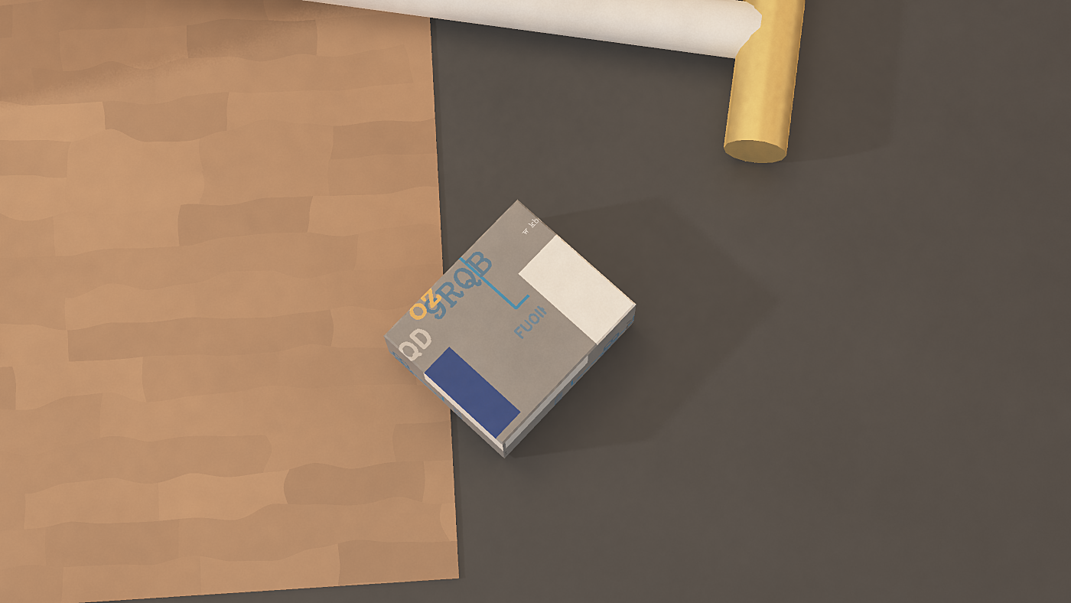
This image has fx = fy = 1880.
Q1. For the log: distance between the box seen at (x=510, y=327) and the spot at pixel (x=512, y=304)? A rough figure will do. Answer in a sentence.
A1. The segment joining the box seen at (x=510, y=327) and the spot at pixel (x=512, y=304) has a length of 1 centimeter.

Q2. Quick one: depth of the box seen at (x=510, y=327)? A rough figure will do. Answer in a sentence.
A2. The camera is separated from the box seen at (x=510, y=327) by 77 centimeters.

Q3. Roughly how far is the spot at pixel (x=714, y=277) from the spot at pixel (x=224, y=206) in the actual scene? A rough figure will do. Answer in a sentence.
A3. From the spot at pixel (x=714, y=277) to the spot at pixel (x=224, y=206) it is 21 centimeters.

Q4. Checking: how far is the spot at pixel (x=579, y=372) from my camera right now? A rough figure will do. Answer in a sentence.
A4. The spot at pixel (x=579, y=372) lies at roughly 78 centimeters from the camera.

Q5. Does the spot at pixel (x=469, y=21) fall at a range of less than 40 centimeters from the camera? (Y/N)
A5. N.

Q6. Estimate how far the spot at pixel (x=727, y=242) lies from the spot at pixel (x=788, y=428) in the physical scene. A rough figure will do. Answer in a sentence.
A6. Measured point to point, the spot at pixel (x=788, y=428) and the spot at pixel (x=727, y=242) are 8 centimeters apart.

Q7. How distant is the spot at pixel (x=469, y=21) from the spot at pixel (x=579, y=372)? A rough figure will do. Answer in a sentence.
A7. The direct distance between the spot at pixel (x=579, y=372) and the spot at pixel (x=469, y=21) works out to 17 centimeters.

